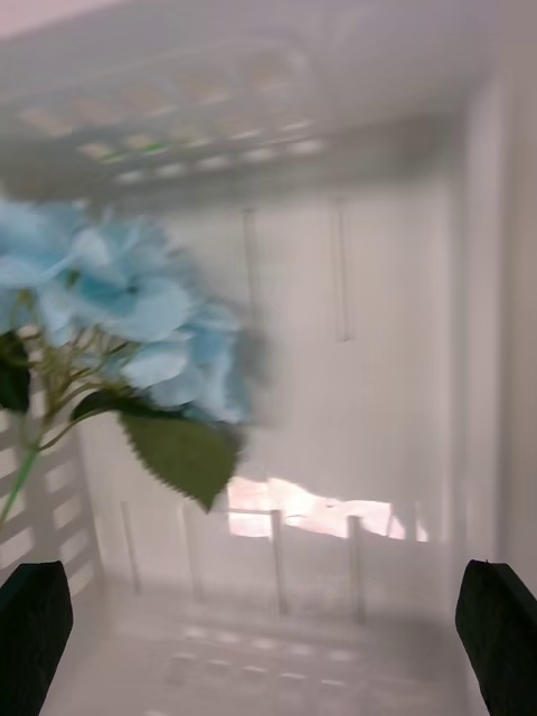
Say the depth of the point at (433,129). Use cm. 21.1 centimeters or so.
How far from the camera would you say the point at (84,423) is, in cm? The camera is 30.5 centimeters from the point at (84,423).
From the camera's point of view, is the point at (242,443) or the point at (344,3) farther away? The point at (242,443) is further away.
